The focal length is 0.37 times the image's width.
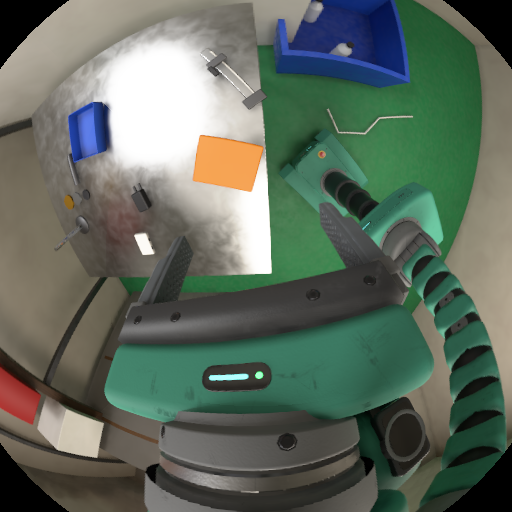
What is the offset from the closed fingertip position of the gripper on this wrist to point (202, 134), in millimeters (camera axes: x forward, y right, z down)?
(284, -143, -310)

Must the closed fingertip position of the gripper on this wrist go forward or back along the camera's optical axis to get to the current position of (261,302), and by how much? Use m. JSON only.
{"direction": "back", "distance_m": 0.089}

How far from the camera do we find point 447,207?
131.1 cm

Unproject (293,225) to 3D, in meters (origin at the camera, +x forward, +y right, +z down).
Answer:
(1.552, 0.311, -0.253)

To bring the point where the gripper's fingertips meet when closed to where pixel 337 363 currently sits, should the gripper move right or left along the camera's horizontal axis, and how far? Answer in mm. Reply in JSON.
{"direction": "right", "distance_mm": 23}

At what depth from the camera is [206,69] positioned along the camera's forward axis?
31.7cm

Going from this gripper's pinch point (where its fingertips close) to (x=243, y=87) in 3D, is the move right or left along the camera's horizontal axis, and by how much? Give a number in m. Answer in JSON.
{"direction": "left", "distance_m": 0.028}

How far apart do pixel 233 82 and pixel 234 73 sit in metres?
0.027

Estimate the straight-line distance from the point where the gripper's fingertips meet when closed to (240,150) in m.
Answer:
0.402

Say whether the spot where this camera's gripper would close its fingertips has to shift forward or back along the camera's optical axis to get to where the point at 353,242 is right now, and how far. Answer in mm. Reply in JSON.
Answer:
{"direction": "back", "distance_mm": 58}

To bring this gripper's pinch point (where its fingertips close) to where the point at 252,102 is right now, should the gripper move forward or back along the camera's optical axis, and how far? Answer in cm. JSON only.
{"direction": "forward", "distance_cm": 21.7}

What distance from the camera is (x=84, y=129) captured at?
35.9cm

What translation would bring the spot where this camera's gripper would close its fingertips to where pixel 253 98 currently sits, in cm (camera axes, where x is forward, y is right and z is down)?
(21.0, -0.3, -36.9)

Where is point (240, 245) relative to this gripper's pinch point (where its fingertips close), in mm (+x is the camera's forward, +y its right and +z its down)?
(505, -50, -15)

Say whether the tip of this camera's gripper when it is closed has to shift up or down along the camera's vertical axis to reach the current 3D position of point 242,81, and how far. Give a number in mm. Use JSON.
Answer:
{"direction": "up", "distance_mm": 416}

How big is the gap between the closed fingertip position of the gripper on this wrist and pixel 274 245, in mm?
1534

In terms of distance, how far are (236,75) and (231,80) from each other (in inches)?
0.75

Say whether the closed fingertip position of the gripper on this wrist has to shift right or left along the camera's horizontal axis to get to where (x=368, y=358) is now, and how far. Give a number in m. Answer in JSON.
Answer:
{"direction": "right", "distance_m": 0.031}

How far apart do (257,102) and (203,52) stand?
0.726 ft

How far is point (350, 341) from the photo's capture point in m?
0.043
